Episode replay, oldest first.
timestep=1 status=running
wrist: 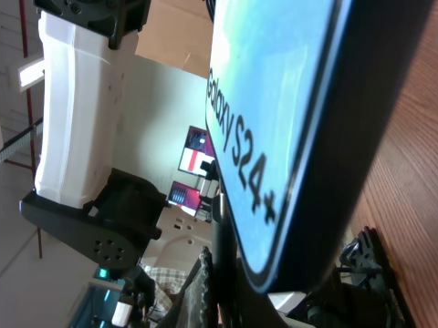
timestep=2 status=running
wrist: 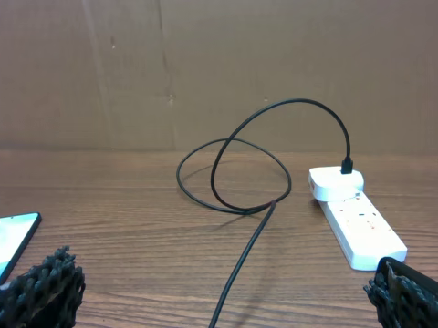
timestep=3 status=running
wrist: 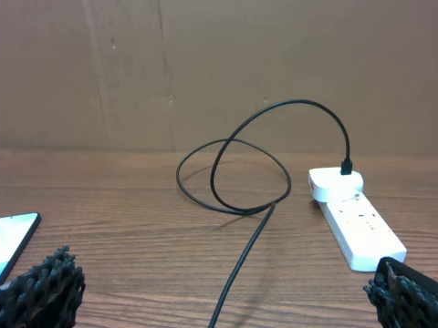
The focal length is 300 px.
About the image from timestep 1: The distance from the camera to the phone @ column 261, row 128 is 0.04 m.
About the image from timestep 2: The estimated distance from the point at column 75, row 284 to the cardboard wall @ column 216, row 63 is 0.53 m.
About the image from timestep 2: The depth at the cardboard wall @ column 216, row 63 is 0.57 m.
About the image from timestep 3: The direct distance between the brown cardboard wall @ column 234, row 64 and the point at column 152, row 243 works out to 0.36 m.
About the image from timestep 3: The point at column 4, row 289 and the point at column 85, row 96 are 0.63 m apart.
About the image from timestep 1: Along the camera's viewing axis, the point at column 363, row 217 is 0.55 m out.
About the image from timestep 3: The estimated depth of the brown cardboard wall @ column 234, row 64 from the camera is 0.56 m.
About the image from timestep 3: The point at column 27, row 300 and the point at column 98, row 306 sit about 0.27 m from each other.
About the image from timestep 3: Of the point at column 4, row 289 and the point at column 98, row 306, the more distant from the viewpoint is the point at column 98, row 306.
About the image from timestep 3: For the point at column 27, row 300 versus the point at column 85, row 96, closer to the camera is the point at column 27, row 300.
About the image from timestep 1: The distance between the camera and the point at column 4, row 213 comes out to 4.37 m.
